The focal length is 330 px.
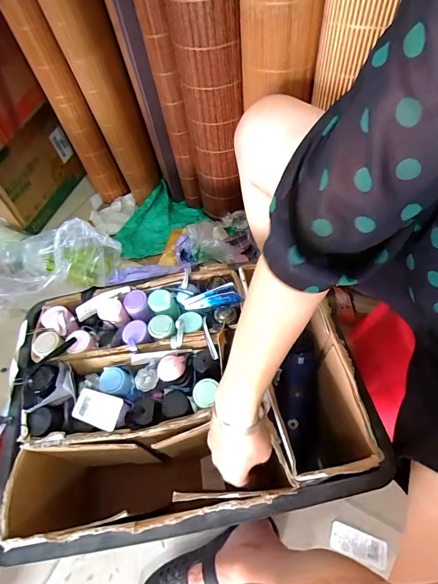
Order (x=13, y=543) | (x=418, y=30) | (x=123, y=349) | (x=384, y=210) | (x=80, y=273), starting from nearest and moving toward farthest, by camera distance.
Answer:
(x=418, y=30)
(x=384, y=210)
(x=13, y=543)
(x=123, y=349)
(x=80, y=273)

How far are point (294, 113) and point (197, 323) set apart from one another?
0.36 metres

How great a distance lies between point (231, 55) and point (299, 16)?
0.14 meters

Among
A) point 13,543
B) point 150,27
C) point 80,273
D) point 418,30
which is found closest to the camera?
point 418,30

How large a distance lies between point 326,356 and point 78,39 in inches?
29.88

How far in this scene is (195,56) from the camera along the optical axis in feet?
1.95

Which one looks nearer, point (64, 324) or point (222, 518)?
point (222, 518)

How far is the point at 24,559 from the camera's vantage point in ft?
1.19

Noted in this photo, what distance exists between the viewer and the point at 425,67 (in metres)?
0.19

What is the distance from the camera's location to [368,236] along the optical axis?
0.893 feet

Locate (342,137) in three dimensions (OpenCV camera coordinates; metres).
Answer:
(0.093, -0.117, 0.249)

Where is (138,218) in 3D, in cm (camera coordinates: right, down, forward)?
(-24.0, -22.0, 97.4)

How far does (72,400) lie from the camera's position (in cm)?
47.4

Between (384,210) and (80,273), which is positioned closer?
(384,210)

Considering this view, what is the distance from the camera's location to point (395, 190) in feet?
0.79

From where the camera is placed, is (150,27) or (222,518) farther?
(150,27)

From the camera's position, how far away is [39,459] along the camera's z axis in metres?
0.43

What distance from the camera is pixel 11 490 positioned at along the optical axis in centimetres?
39.4

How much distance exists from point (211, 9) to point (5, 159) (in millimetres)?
616

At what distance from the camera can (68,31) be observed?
24.96 inches

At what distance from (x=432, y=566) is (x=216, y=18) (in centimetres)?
77.3

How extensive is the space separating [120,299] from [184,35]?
0.48m

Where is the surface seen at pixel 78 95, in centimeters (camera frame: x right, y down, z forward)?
(-32.8, -46.0, 75.8)
